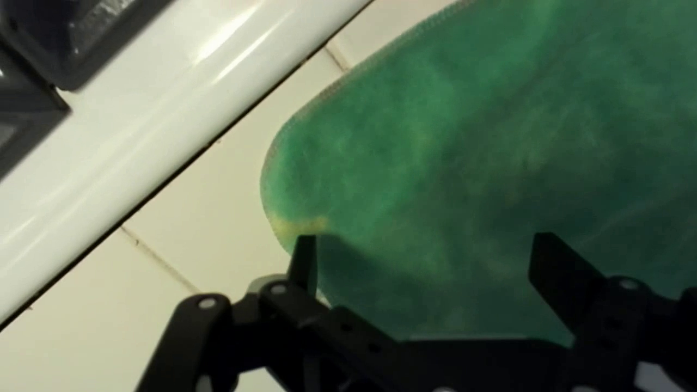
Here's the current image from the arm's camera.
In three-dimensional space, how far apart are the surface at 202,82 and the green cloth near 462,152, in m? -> About 0.106 m.
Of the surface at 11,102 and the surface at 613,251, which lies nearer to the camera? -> The surface at 11,102.
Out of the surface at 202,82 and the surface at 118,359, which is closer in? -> The surface at 202,82.
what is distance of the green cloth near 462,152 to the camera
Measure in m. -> About 0.161 m.
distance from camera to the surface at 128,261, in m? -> About 0.173 m.
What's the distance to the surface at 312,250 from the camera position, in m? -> About 0.141 m.
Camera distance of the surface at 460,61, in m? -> About 0.148 m.
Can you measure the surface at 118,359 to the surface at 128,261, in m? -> About 0.052 m.
